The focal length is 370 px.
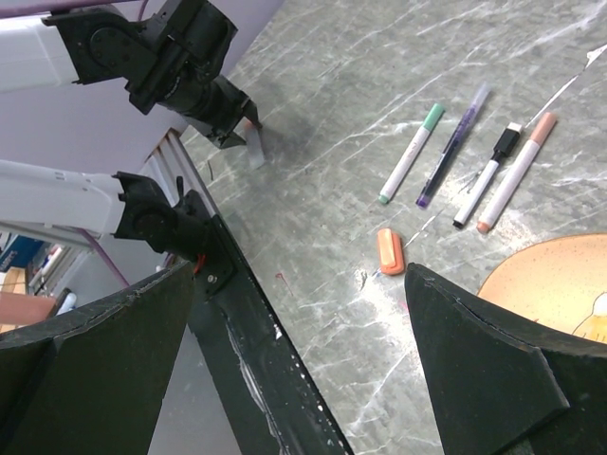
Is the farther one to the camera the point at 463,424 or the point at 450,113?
the point at 450,113

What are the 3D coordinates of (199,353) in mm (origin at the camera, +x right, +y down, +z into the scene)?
(-152, 175, 507)

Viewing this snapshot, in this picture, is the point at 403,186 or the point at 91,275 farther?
the point at 91,275

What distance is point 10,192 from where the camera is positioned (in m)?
0.384

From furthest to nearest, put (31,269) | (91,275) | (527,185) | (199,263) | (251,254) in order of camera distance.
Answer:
(31,269) > (91,275) > (199,263) > (251,254) > (527,185)

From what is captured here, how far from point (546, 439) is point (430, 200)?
1.112 feet

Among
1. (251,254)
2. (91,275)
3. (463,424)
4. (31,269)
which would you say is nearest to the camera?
(463,424)

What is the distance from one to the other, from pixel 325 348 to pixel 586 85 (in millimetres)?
356

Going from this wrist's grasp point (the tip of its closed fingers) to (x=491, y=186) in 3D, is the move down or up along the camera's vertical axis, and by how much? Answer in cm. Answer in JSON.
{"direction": "up", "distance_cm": 5.6}

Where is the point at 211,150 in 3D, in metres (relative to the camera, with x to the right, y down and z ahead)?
(-0.172, -0.131, 0.649)

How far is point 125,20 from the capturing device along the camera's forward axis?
354 millimetres

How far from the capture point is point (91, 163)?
0.721m

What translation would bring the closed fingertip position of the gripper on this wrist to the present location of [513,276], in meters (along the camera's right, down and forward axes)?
(0.170, 0.023, 0.152)

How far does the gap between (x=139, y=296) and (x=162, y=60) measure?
0.351 metres

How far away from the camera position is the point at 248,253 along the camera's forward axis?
1.697 ft

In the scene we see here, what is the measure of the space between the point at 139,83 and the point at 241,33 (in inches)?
14.84

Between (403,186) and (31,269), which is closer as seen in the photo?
(403,186)

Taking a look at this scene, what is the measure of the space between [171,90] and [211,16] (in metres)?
0.089

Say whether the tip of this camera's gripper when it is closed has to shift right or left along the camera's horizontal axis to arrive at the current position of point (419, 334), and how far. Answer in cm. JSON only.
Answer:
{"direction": "right", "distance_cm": 4.3}

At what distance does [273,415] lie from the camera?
0.412 metres

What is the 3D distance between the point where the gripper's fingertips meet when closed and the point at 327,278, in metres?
0.285

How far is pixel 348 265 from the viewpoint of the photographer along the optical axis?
1.374ft

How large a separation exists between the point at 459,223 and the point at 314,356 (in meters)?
0.208

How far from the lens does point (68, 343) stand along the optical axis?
0.246 feet

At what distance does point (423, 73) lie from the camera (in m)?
0.440

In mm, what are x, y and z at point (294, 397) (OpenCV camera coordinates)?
(-18, 188, 405)

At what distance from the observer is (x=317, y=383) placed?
0.396 m
